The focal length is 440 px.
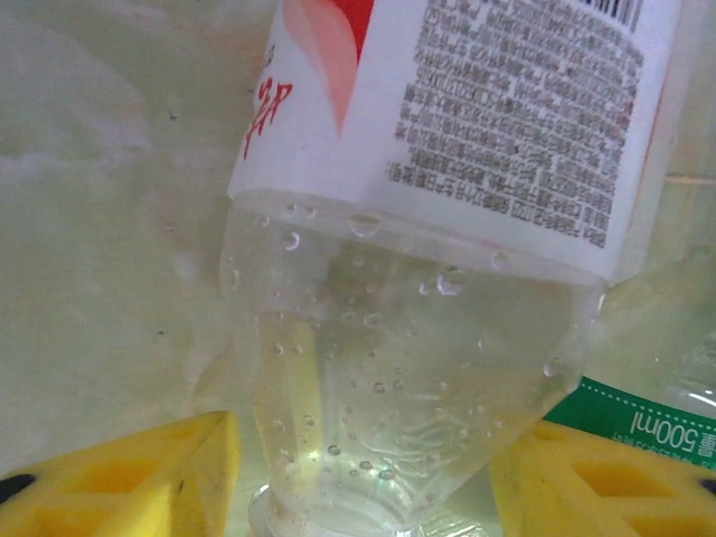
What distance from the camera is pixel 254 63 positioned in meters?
0.102

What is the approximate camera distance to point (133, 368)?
98 mm

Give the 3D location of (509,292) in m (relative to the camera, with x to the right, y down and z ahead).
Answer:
(0.021, 0.003, 0.062)

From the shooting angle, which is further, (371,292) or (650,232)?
(650,232)

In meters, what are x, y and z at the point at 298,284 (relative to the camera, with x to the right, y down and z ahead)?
(-0.009, 0.002, 0.064)

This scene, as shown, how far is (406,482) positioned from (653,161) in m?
0.124

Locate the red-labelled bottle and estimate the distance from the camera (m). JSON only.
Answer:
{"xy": [448, 224], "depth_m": 0.053}

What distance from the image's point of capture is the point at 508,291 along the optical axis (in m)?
0.062

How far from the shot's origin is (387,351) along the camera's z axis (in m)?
0.067

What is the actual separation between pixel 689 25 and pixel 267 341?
0.531ft

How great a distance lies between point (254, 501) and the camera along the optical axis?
106 mm

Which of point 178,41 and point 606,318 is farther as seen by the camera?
point 606,318

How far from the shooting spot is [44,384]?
93 millimetres

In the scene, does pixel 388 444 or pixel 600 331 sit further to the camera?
pixel 600 331

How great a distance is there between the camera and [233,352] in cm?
10.3

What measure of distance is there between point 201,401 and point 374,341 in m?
0.056

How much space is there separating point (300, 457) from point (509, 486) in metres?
0.039

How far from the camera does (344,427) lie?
7.4cm
